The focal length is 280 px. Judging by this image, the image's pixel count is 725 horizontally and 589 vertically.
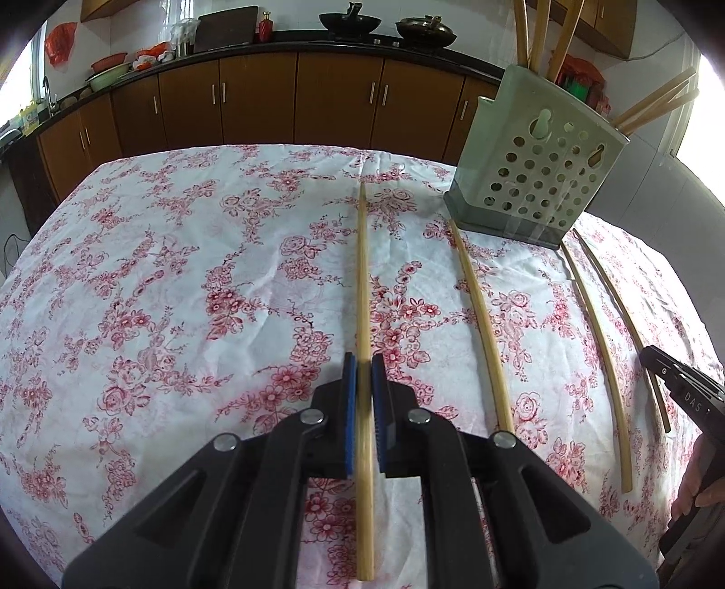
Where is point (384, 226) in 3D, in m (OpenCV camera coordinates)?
(0.018, -0.051, 0.203)

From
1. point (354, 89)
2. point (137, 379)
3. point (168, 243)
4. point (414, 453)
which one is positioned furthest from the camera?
point (354, 89)

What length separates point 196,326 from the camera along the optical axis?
129 millimetres

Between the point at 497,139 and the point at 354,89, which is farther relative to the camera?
the point at 354,89

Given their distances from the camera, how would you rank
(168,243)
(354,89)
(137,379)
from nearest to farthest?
(137,379)
(168,243)
(354,89)

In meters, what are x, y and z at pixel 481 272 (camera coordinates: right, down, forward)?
(0.087, -0.017, 0.188)

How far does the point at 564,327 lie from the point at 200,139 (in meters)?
1.605

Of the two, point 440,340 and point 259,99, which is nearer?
point 440,340

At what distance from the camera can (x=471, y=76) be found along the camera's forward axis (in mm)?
901

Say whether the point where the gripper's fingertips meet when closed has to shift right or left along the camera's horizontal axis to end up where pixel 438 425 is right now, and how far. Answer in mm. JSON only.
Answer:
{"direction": "right", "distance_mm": 22}

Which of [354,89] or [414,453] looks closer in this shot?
[414,453]

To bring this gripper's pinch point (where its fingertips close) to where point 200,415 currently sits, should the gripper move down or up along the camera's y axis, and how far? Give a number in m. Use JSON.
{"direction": "down", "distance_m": 0.019}

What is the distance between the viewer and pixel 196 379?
11.2 centimetres

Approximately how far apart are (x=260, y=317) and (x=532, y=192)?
221 mm

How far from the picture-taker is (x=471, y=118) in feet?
3.513

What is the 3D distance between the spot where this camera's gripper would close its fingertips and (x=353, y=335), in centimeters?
1.9

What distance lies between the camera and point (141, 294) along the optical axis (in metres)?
0.134

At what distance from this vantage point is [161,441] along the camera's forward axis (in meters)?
0.089

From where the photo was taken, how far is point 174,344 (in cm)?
12.0

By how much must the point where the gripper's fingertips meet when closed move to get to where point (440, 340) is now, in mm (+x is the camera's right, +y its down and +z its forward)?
(44, -10, 16)

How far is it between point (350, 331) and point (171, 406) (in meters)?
0.099

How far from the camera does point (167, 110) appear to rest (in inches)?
36.72

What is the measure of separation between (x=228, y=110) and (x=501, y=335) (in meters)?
1.455

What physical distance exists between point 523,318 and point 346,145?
1306mm

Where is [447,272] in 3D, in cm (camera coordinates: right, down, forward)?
(5.8, -1.5, 18.1)

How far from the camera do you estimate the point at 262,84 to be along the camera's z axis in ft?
3.079

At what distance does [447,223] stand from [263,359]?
6.95 inches
